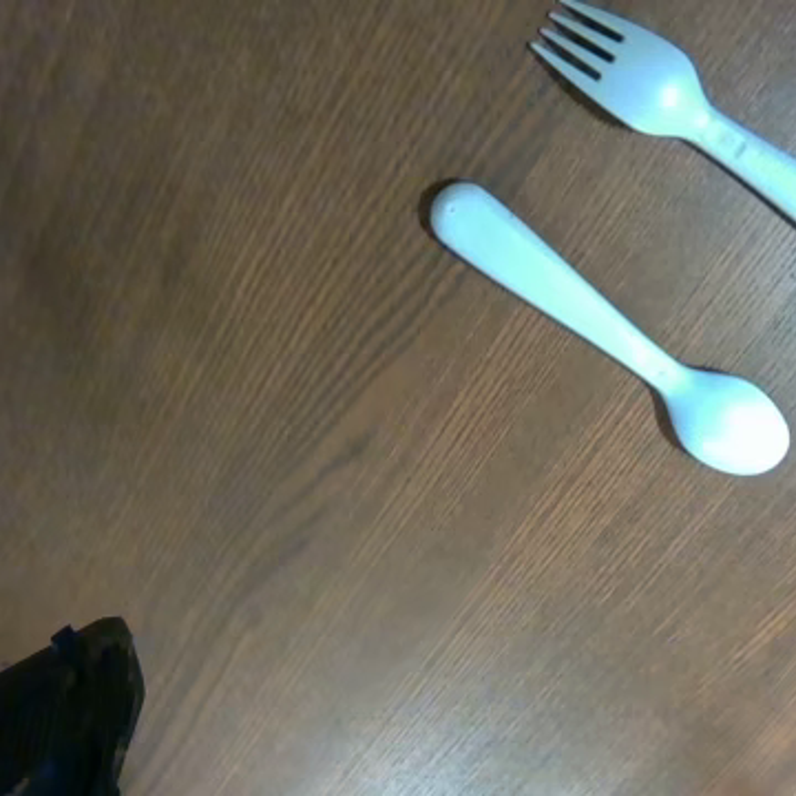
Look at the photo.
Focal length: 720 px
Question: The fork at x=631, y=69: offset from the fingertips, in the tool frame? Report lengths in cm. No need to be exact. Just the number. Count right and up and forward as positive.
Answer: +4, +7, +17

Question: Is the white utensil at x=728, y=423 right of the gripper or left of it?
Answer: right

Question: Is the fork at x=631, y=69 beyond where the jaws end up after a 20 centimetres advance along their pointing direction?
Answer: no

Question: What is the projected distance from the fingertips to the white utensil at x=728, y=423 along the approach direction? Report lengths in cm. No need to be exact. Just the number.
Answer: 16

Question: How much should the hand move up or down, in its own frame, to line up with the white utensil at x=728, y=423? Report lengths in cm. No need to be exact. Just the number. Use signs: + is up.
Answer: -5

